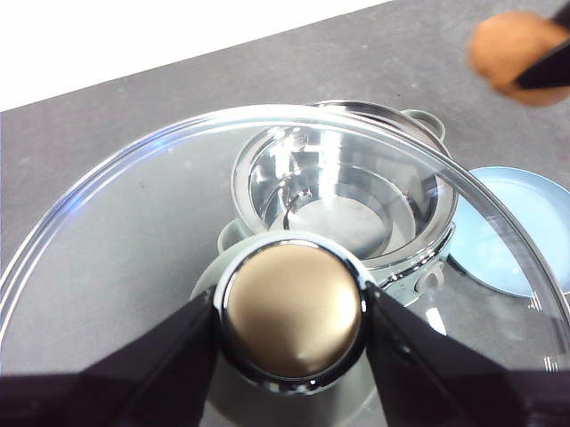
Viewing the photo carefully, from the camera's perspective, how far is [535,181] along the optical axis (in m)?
0.56

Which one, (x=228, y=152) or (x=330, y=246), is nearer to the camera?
(x=330, y=246)

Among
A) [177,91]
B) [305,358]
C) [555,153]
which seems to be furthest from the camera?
[177,91]

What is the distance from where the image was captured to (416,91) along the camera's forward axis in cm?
71.7

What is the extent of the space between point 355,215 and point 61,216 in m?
0.29

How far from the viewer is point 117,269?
0.53m

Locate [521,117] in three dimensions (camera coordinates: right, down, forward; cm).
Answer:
(37.5, -15.7, 66.3)

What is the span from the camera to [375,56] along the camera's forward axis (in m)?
0.79

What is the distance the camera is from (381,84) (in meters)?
0.73

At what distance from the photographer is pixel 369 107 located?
493 mm

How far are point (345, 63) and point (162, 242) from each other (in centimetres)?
48.8

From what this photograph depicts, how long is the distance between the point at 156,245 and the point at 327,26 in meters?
0.60

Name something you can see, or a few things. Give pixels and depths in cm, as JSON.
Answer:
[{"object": "lid", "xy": [134, 231], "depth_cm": 56.1}]

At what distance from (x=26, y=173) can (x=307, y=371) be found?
70.2 cm

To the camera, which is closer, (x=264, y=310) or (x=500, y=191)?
(x=264, y=310)

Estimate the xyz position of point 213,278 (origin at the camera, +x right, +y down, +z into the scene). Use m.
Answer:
(-0.025, 0.021, 0.129)

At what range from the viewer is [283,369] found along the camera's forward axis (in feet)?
0.34

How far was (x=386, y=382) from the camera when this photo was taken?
0.10 metres
